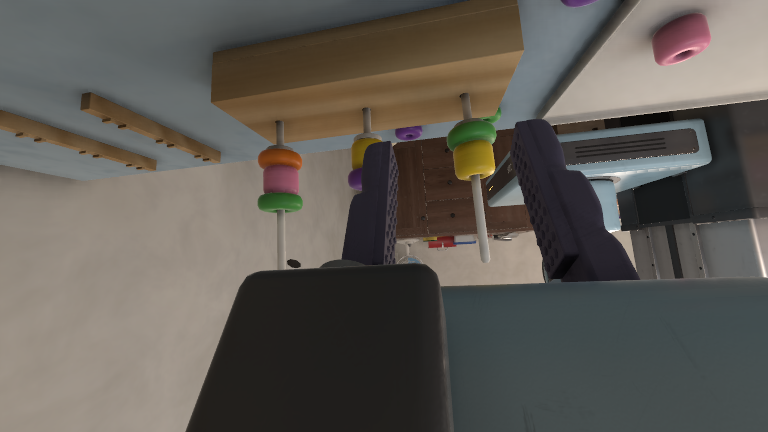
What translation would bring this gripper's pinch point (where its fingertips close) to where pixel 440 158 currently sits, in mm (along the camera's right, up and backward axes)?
(435, 422, -2016)

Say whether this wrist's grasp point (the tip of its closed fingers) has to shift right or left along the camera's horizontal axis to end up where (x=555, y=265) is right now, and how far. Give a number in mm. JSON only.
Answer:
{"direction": "right", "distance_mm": 42}

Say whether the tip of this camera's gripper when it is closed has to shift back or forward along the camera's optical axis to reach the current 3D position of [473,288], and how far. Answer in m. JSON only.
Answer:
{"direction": "back", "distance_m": 0.059}

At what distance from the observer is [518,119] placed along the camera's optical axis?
335 mm

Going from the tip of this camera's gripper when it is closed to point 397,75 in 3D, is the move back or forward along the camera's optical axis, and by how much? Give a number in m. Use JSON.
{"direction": "forward", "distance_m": 0.061}

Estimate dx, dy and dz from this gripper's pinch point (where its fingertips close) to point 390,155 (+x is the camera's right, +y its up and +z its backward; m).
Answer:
(-0.003, -0.003, 0.010)

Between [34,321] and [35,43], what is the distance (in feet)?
1.560

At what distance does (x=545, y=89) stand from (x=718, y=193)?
16.75 inches

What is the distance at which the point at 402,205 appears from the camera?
2.148 m

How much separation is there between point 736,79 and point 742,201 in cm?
26.5

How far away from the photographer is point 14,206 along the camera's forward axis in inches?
16.17

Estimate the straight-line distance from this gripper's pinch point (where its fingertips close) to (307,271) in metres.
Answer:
0.084

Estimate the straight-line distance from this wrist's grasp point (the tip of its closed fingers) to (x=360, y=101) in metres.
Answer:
0.109

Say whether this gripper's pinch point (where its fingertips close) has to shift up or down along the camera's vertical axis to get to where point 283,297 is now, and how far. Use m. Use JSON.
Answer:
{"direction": "down", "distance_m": 0.038}

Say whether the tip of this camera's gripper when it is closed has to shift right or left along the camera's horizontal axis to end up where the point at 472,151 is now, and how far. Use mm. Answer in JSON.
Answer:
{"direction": "right", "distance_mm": 54}

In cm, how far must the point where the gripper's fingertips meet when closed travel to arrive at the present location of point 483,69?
10.7

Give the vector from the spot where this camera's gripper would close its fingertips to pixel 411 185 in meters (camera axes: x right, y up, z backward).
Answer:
(0.212, 0.214, -2.039)

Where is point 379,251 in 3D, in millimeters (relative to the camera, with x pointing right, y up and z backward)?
(-1, -11, -81)

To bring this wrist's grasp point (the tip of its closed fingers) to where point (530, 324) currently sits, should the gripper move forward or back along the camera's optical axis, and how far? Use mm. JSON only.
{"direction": "back", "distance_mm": 67}

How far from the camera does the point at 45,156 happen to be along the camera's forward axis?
0.369 meters
